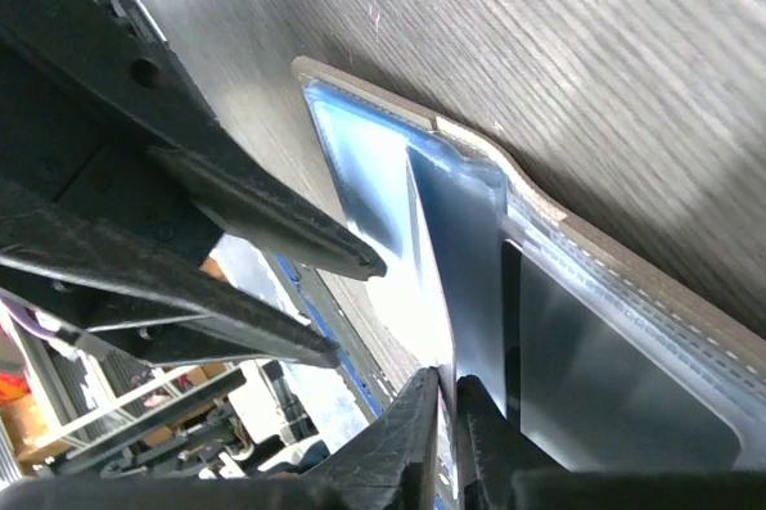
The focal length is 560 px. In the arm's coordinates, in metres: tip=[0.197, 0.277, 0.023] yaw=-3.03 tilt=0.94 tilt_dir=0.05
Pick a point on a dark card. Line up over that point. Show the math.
Dark card: at (621, 386)
Where the gripper would land: (495, 353)
Gap right in the image ≈ 0.042 m
Gap up in the image ≈ 0.038 m, after correcting for the viewing angle (in raw pixels, the point is below the landing spot)
Image right, in the arm's axes = (cos(yaw), sin(yaw)) = (cos(-3.03), sin(-3.03)) = (-0.994, -0.111)
Image up, in the arm's axes = (-sin(yaw), cos(yaw)) = (0.111, -0.994)
Move = gap right · image right + gap up · image up = 0.042 · (-0.994, -0.111) + 0.038 · (0.111, -0.994) = (-0.038, -0.042) m
New position = tip + move = (0.197, 0.277) + (-0.038, -0.042) = (0.159, 0.235) m
Length of the move = √((-0.038)² + (-0.042)²) = 0.057 m
Lined up to begin with (within 0.02 m)? 0.057 ≥ 0.02, so no
